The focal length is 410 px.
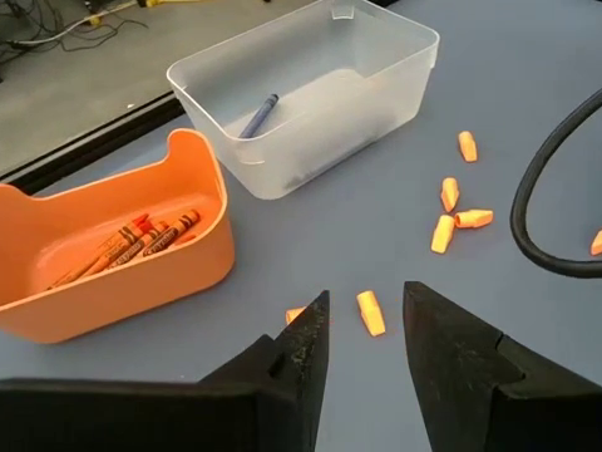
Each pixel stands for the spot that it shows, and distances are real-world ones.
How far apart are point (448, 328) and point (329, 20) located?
368mm

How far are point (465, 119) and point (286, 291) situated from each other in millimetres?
215

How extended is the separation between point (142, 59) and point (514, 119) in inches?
92.10

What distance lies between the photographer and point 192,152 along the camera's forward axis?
0.928 feet

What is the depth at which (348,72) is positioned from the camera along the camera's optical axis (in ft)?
1.31

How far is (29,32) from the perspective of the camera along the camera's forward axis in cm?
248.3

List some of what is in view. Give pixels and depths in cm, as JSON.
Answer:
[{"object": "single dark crayon", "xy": [258, 113], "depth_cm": 36.1}]

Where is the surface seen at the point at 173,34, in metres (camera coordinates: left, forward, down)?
(0.739, 2.394, -1.114)

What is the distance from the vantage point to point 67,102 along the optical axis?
207.4cm

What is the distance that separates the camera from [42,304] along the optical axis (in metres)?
0.21

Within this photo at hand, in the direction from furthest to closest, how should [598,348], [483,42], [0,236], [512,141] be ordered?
[483,42] → [512,141] → [0,236] → [598,348]

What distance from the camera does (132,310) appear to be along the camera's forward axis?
249mm

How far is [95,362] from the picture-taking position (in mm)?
245

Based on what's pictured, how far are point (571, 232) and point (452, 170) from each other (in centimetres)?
9.1

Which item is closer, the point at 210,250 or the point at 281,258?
the point at 210,250

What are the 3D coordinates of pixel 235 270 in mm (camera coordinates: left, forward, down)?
(44, 273, 30)

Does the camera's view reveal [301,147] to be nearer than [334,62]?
Yes

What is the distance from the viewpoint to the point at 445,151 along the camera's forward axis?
0.32m
